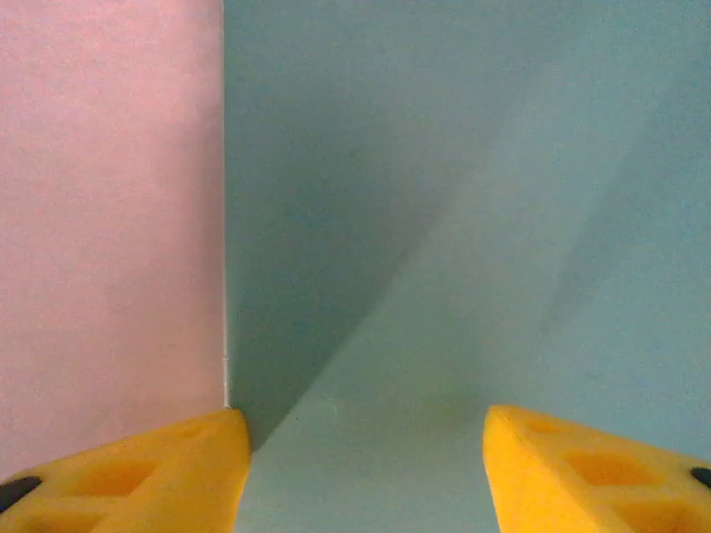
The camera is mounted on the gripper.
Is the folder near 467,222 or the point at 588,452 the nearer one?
The point at 588,452
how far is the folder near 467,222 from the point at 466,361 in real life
3.5 centimeters
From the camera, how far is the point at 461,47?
9.1 centimeters
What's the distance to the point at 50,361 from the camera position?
8.5 centimeters
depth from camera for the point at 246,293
9.2 centimeters
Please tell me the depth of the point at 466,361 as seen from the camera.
10.9 centimeters
